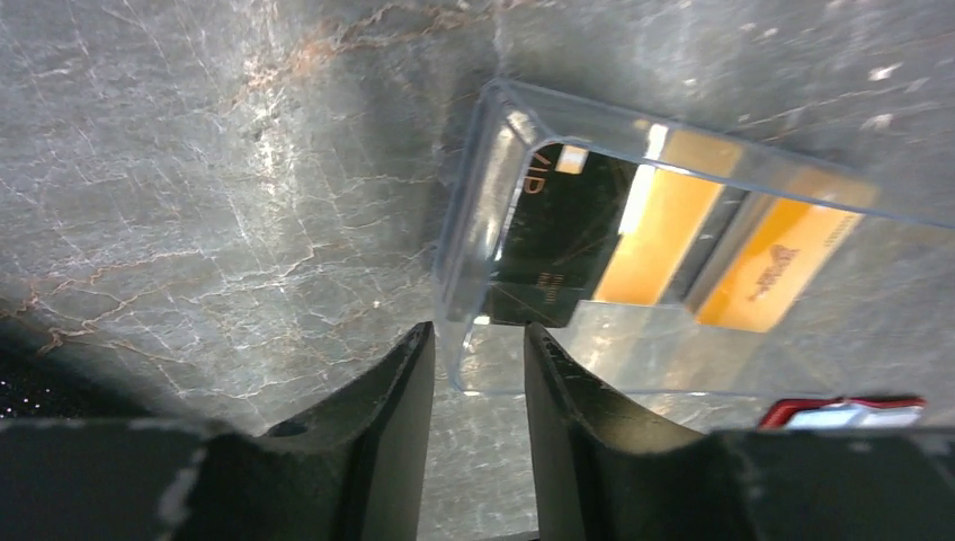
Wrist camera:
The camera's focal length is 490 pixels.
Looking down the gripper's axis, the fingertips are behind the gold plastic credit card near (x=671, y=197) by 7.7 centimeters.
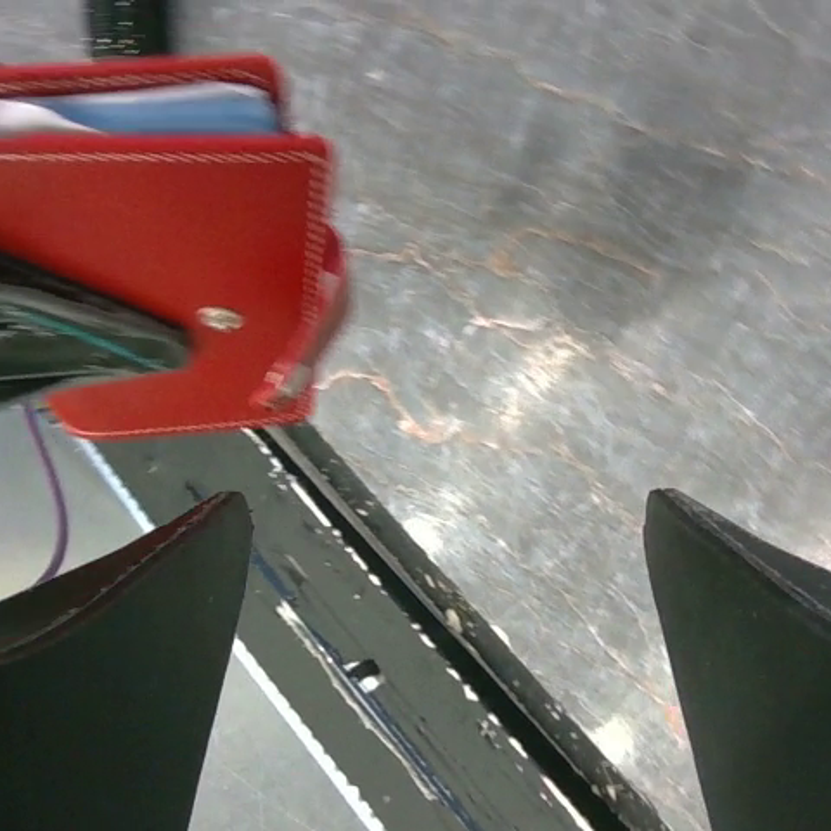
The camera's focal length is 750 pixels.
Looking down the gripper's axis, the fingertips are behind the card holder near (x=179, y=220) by 4.8 centimeters.
